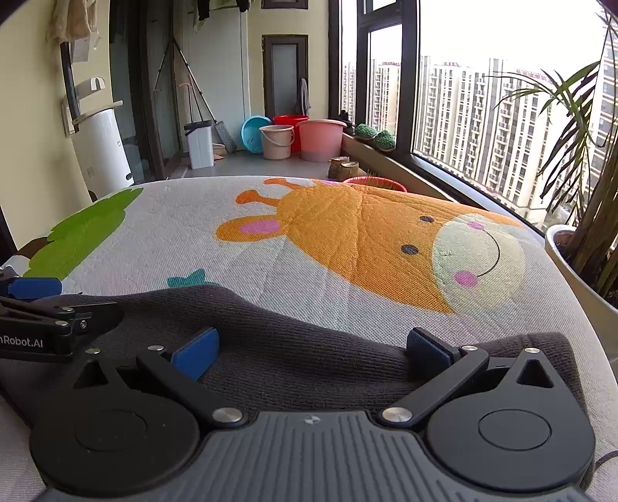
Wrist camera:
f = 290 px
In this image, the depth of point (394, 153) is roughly 5 feet.
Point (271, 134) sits 7 feet from the camera.
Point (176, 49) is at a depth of 6 feet.
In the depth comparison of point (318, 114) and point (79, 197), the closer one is point (79, 197).
